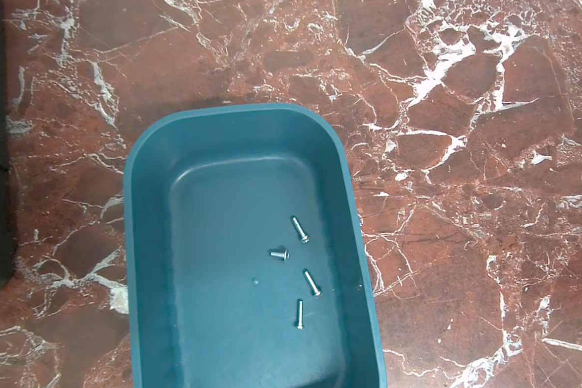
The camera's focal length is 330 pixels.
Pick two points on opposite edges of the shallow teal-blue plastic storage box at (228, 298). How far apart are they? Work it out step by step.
Real size ≈ 16.5 cm
Endpoints: (130, 315), (368, 276)
Apparent size = √((368 − 130)² + (315 − 276)²) = 241 px
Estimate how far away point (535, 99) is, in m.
0.370
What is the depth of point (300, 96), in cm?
34.0
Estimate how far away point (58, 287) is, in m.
0.279
